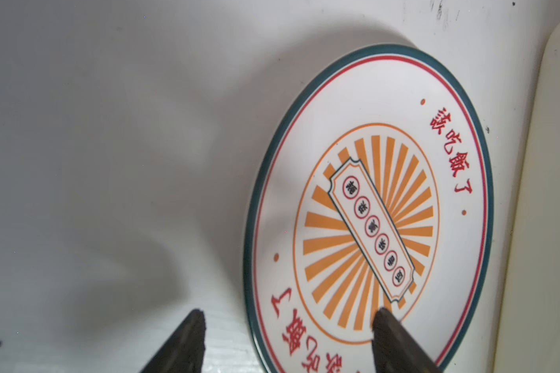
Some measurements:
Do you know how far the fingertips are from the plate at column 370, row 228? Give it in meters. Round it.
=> Approximately 0.07 m
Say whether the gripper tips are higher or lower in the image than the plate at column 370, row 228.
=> Lower
